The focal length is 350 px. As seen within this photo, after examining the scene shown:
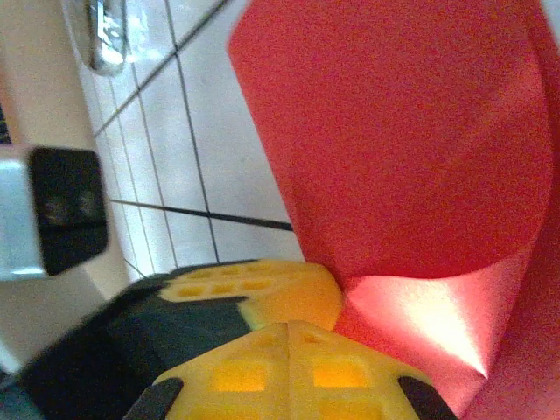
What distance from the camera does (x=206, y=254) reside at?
24.2 cm

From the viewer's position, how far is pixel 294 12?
11.6 centimetres

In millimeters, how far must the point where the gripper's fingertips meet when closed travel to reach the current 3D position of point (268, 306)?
18

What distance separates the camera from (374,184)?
10.6 centimetres

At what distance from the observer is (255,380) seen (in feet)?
0.23

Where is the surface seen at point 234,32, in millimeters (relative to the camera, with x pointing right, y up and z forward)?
(-20, 78, 149)

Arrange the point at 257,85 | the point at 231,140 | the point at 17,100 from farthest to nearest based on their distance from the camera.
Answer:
the point at 17,100, the point at 231,140, the point at 257,85

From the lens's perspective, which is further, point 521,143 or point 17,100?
point 17,100

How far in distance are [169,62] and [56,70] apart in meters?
0.46

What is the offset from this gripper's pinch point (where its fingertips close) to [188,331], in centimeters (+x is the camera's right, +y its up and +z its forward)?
(-3.0, -0.2, 1.4)

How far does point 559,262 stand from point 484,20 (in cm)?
5.3

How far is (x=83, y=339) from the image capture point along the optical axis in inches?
4.15

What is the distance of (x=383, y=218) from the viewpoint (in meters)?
0.11

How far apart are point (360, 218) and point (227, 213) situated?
103 millimetres

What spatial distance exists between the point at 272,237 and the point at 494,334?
9.9 cm

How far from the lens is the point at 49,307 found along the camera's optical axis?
0.12 m

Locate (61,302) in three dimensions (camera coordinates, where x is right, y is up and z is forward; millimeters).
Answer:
(-79, -32, 123)

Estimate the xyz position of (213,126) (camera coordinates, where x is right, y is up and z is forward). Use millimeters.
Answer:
(-36, 47, 187)

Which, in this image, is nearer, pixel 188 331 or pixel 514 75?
pixel 514 75

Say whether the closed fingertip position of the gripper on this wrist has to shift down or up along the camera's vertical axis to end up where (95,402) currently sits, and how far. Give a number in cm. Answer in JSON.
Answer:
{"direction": "down", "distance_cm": 2.1}

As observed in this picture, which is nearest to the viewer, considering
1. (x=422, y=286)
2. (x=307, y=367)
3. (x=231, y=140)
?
(x=307, y=367)

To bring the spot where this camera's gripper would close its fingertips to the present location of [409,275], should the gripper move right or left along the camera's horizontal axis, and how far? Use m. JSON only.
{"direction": "right", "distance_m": 0.037}

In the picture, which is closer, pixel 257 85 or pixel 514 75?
pixel 514 75

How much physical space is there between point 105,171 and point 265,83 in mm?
466

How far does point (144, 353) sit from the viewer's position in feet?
0.36

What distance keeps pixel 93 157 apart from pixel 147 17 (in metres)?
0.14

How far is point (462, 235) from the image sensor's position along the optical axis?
8.6 cm
